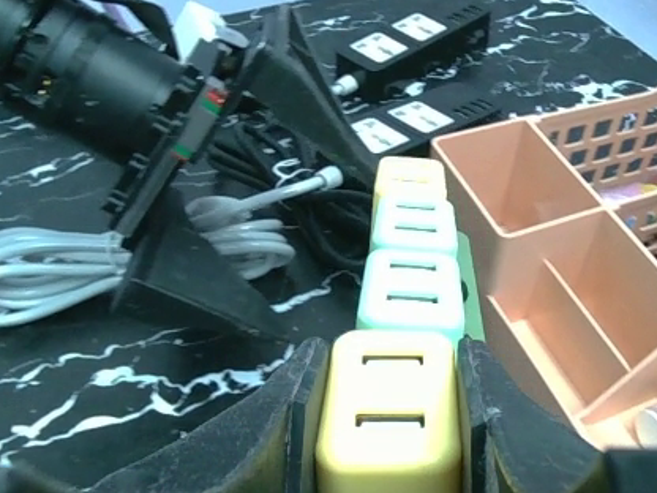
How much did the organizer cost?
Can't tell from the photo.

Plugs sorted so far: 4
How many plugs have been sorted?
4 plugs.

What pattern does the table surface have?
It has a black marble pattern with white veins.

What depth would a depth sensor at the camera report for the yellow plug at (390, 465)? Roughly is fine. Answer in a sentence.
The yellow plug at (390, 465) is at a depth of 11 centimetres.

i need the depth for the spot at pixel (382, 141)
Roughly is fine. Answer in a sentence.
The distance between the camera and the spot at pixel (382, 141) comes out to 51 centimetres.

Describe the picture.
A gripper holds a yellow block with two slots at the near end of a row of yellow and pale green ones, on a dark marbled surface with power strips, coiled cables, a pinkish organizer and another black robotic gripper.

Work out how far the yellow plug at (390, 465) is from the spot at pixel (476, 114). Roughly is fine. Answer in a sentence.
The estimated distance from the spot at pixel (476, 114) to the yellow plug at (390, 465) is 47 centimetres.

